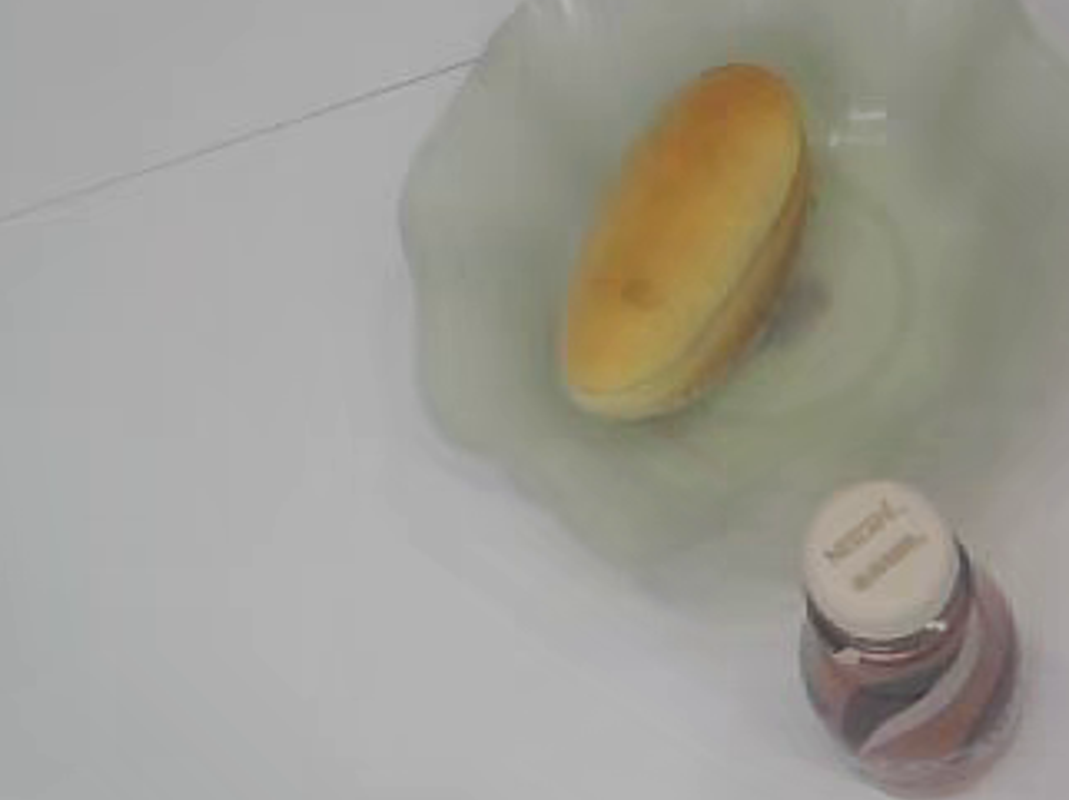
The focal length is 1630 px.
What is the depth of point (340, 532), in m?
0.546
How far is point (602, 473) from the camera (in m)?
0.498
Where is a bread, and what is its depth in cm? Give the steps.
Position in the image: (682, 237)
Endpoints: (612, 418), (770, 71)
Apparent span = √((770 - 612)² + (418 - 71)²) = 381 px
Physical span ≈ 11.8 cm
Depth = focal length × physical span / apparent span = 1630 × 11.8 / 381 = 50.5 cm
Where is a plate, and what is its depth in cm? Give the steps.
Position in the image: (997, 366)
Endpoints: (496, 31), (1017, 431)
Apparent span = √((1017 - 496)² + (431 - 31)²) = 657 px
Physical span ≈ 21.1 cm
Depth = focal length × physical span / apparent span = 1630 × 21.1 / 657 = 52.3 cm
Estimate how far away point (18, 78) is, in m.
0.625
